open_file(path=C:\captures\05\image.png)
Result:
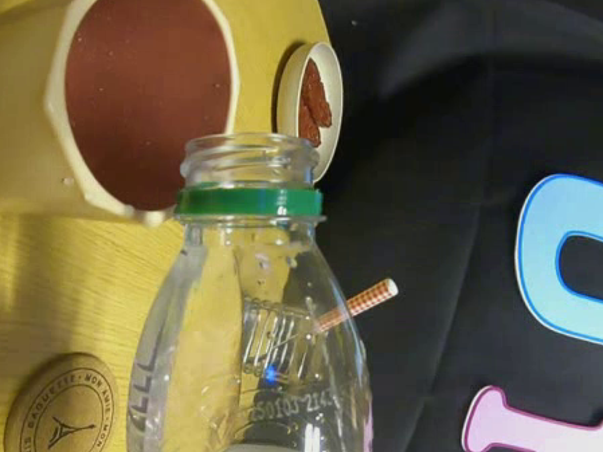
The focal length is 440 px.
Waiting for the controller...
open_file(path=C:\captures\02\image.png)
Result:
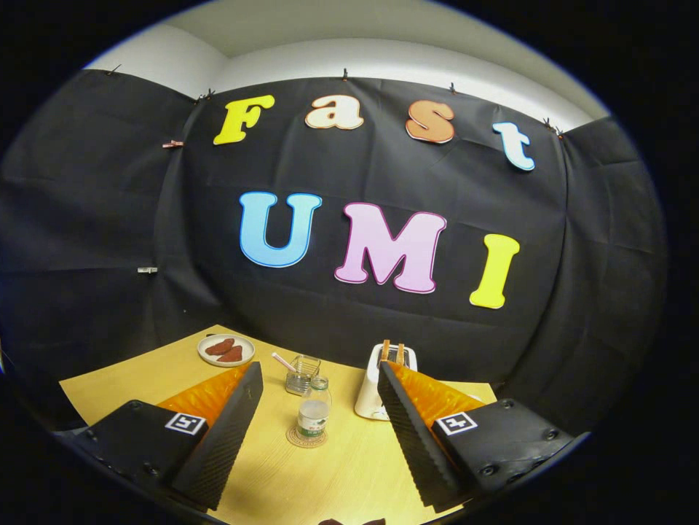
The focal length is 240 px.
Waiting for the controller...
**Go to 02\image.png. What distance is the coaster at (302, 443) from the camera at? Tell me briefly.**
The camera depth at the coaster at (302, 443) is 0.356 metres.

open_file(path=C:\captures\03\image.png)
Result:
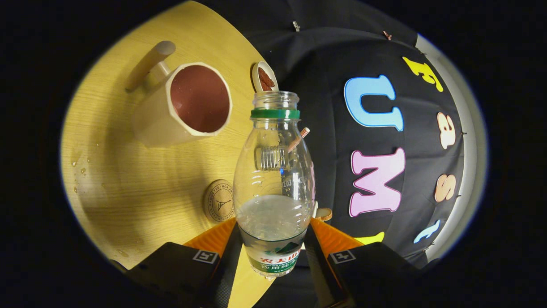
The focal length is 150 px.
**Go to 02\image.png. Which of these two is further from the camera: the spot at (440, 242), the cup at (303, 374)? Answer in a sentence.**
Of the spot at (440, 242) and the cup at (303, 374), the one farther from the camera is the spot at (440, 242).

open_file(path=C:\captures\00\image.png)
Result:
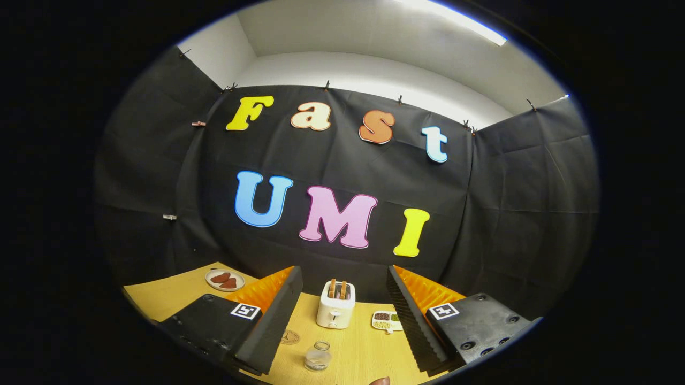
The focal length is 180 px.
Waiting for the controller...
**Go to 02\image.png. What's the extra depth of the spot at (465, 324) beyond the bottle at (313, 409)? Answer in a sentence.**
Compared with the bottle at (313, 409), the spot at (465, 324) is farther from the lens by 0.410 metres.

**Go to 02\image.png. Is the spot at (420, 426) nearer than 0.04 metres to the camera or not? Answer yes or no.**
No.

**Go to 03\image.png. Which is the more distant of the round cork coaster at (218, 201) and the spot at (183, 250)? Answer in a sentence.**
Between the round cork coaster at (218, 201) and the spot at (183, 250), the more distant from the lens is the round cork coaster at (218, 201).

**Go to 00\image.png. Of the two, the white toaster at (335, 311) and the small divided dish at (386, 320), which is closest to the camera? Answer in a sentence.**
Of the white toaster at (335, 311) and the small divided dish at (386, 320), the one in front from the camera's view is the white toaster.

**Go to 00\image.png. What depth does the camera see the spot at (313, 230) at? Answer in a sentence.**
Looking through the camera, the spot at (313, 230) is about 0.832 metres away.

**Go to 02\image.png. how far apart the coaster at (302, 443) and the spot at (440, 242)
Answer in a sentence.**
A string stretched from the coaster at (302, 443) to the spot at (440, 242) would measure 0.766 metres.

